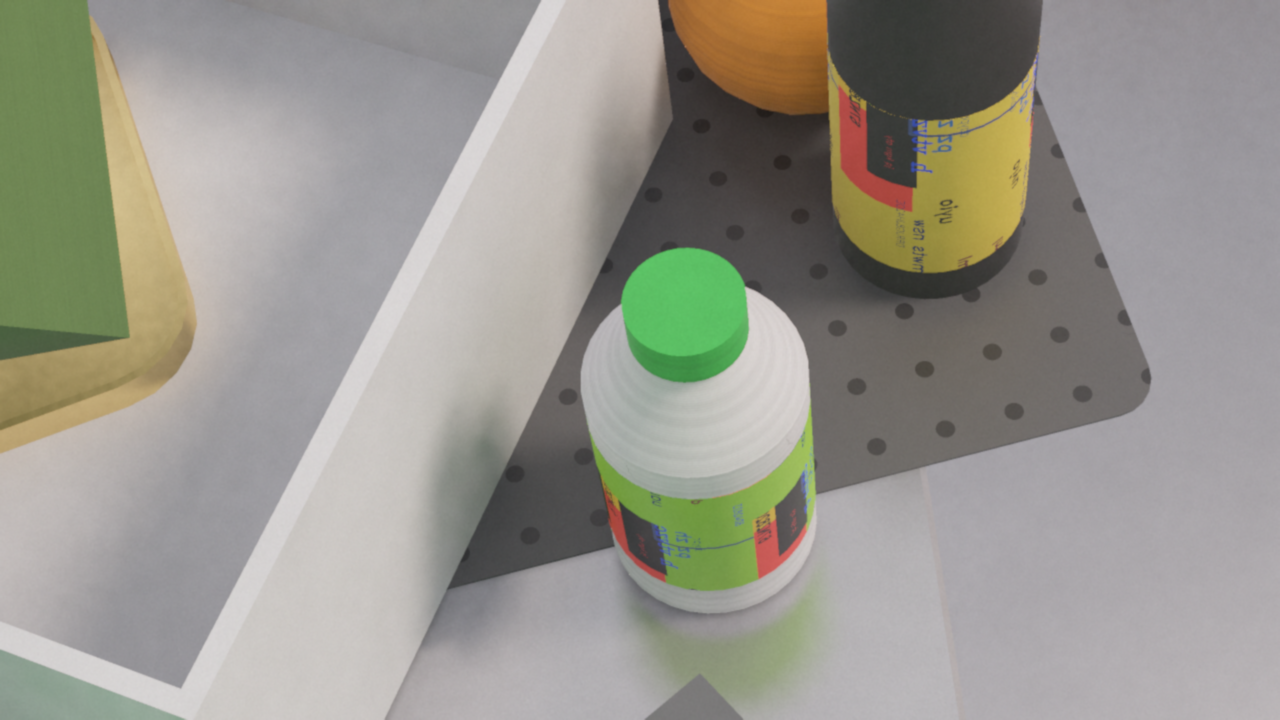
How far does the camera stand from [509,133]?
0.62 m

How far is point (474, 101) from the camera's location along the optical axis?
766 millimetres

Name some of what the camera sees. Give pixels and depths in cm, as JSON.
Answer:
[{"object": "bottle", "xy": [702, 434], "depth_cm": 60.0}]

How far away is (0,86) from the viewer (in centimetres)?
58.4

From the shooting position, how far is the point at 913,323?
2.351 feet

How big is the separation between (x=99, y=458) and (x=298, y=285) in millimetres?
78

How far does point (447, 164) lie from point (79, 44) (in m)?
0.15

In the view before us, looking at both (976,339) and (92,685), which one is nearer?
(92,685)

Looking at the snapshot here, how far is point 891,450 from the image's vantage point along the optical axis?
27.44 inches

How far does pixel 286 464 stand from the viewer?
708mm

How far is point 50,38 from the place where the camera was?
0.61m

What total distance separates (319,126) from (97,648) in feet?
0.59

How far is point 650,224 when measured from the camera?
2.432 ft

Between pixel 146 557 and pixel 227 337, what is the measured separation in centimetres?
7.3

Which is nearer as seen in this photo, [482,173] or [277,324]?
[482,173]

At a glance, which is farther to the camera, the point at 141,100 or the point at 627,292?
the point at 141,100

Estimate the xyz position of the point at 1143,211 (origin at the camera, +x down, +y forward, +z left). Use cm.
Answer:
(-10.5, 175.1, -35.7)

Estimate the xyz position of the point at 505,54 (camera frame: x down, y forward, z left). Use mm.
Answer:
(-94, 755, 41)
